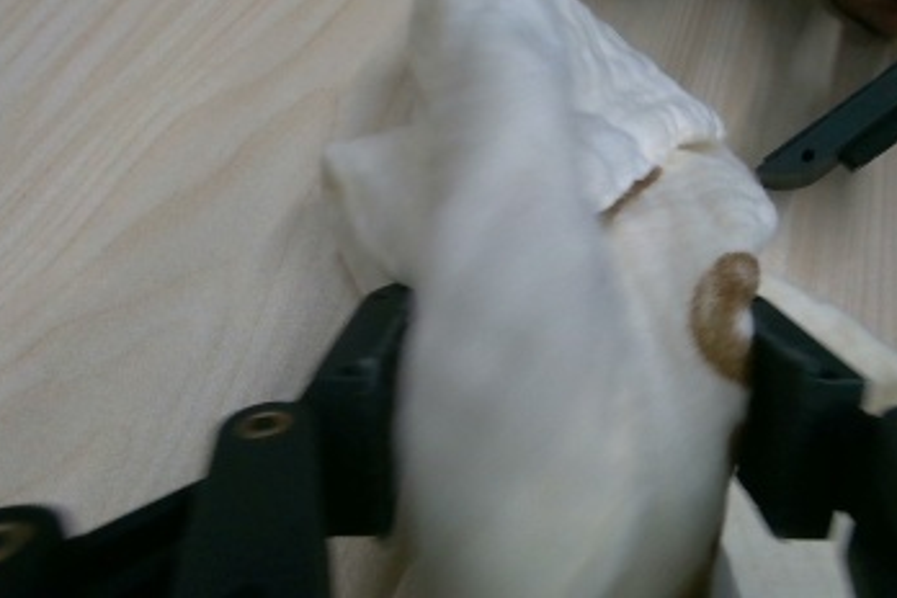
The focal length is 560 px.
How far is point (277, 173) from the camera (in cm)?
13.8
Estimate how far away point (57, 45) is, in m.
0.14
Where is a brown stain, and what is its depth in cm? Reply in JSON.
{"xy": [725, 292], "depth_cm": 8.2}
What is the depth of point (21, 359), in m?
0.11
